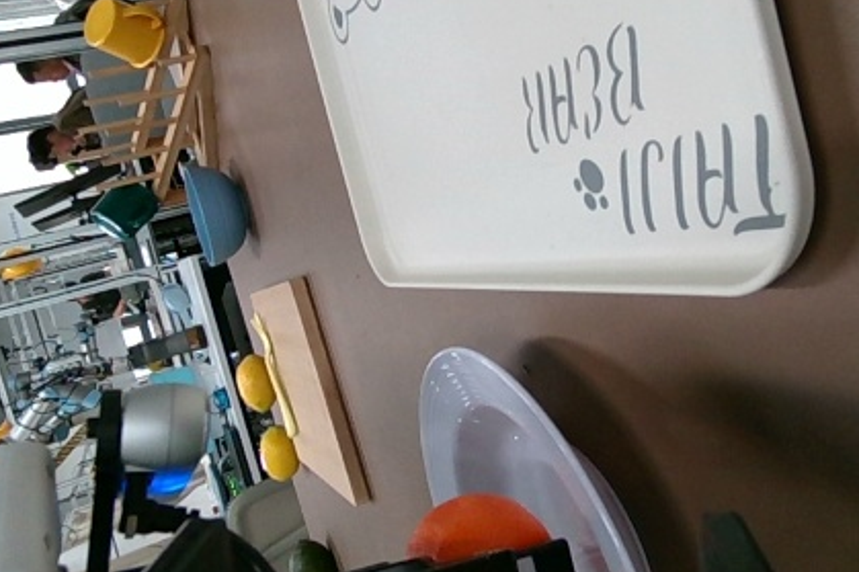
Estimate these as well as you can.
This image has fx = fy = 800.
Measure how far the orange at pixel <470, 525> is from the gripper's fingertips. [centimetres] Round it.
About 18 centimetres.

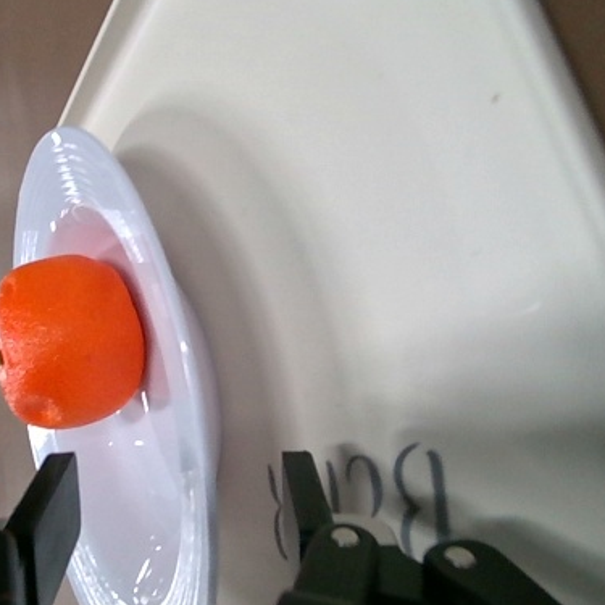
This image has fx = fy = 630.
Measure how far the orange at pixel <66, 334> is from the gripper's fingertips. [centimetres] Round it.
About 9 centimetres.

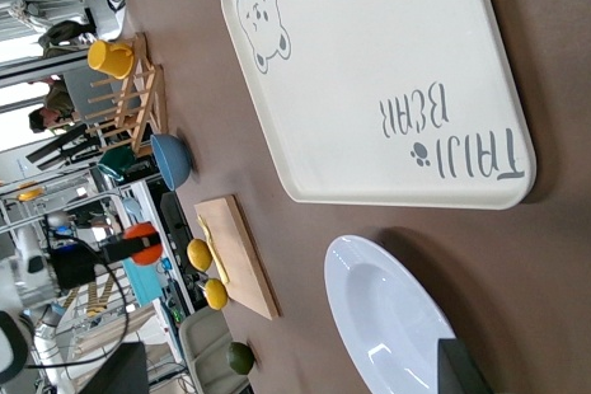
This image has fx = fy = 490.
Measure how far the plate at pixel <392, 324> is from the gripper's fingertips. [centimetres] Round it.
About 35 centimetres.

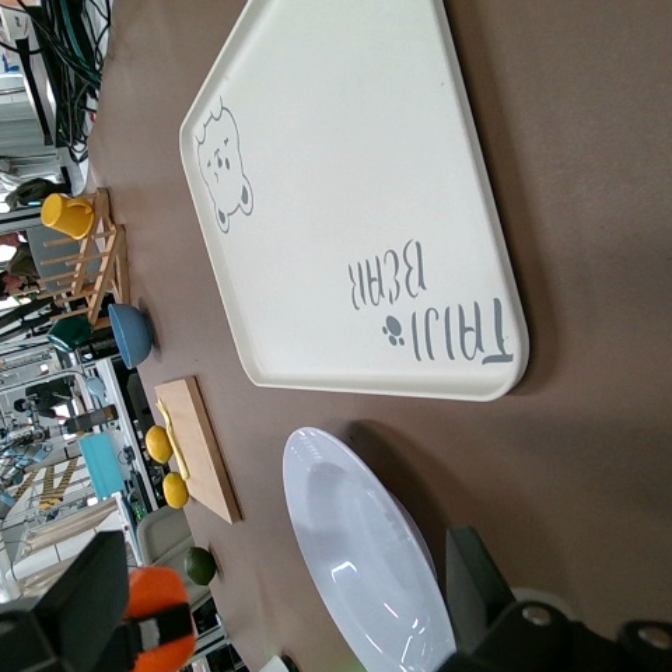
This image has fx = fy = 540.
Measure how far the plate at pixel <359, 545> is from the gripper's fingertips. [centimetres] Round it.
About 31 centimetres.

